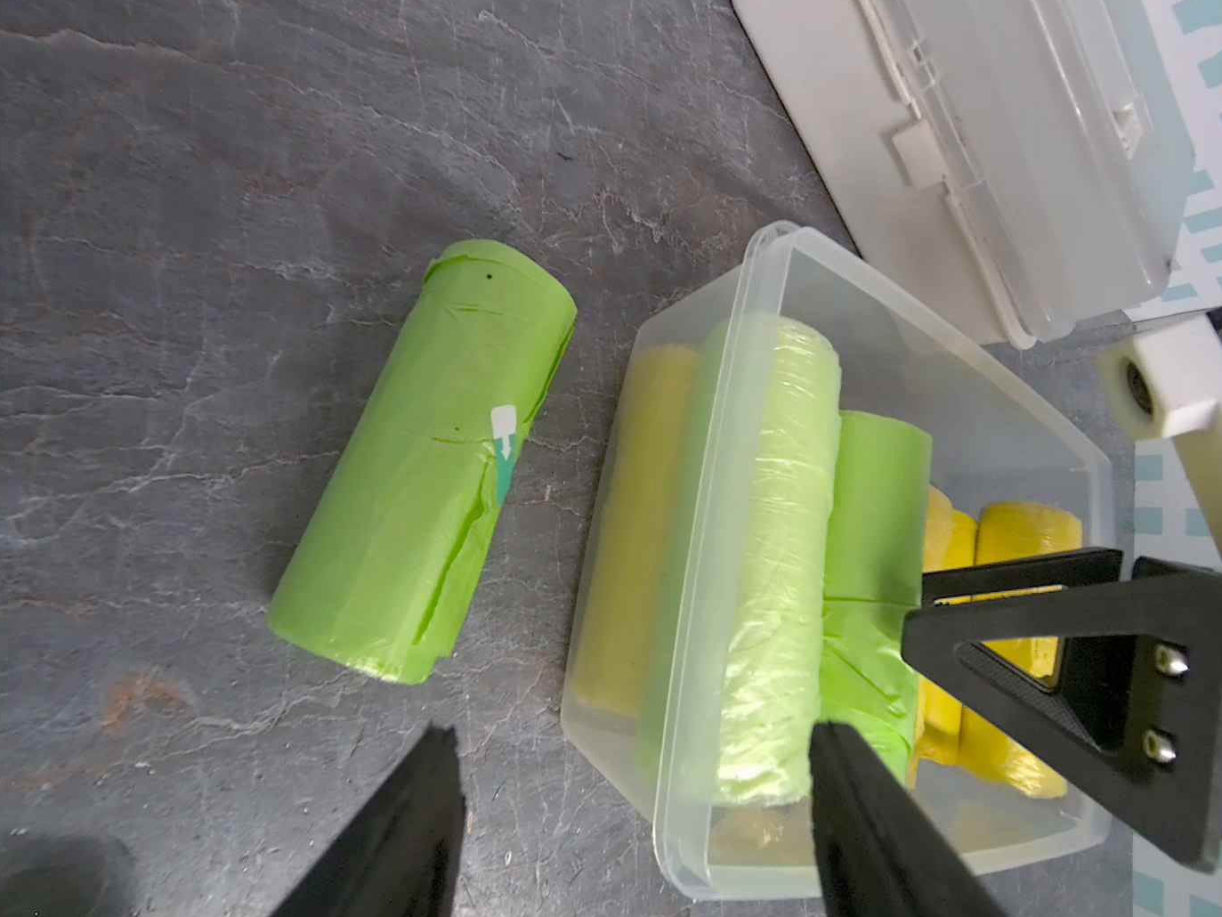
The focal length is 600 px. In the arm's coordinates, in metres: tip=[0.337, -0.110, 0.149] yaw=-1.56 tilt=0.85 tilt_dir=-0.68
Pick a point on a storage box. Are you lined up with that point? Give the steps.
Storage box: at (641, 701)
Going straight down, the gripper lands at: (437, 661)
Offset right in the picture ≈ 0.056 m
Offset up in the picture ≈ -0.014 m
Picture right, in the arm's axes = (cos(yaw), sin(yaw)) = (cos(-1.56), sin(-1.56)) = (0.011, -1.000)
Picture up, in the arm's axes = (-sin(yaw), cos(yaw)) = (1.000, 0.011)
Move = offset right * picture right + offset up * picture up = 0.056 * (0.011, -1.000) + (-0.014) * (1.000, 0.011) = (-0.013, -0.056) m
Target = tip + move = (0.337, -0.110) + (-0.013, -0.056) = (0.324, -0.166) m
Distance to move = sqrt((-0.013)^2 + (-0.056)^2) = 0.057 m
Lined up (within 0.02 m)? 0.057 >= 0.02, so no
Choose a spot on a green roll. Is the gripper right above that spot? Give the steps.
Green roll: at (380, 582)
Going straight down, the gripper lands at: (437, 661)
Offset right in the picture ≈ -0.017 m
Offset up in the picture ≈ 0.022 m
Picture right, in the arm's axes = (cos(yaw), sin(yaw)) = (cos(-1.56), sin(-1.56)) = (0.011, -1.000)
Picture up, in the arm's axes = (-sin(yaw), cos(yaw)) = (1.000, 0.011)
Move = offset right * picture right + offset up * picture up = -0.017 * (0.011, -1.000) + 0.022 * (1.000, 0.011) = (0.022, 0.017) m
Target = tip + move = (0.337, -0.110) + (0.022, 0.017) = (0.359, -0.093) m
Distance to move = sqrt(0.022^2 + 0.017^2) = 0.028 m
Lined up (within 0.02 m)? 0.028 >= 0.02, so no
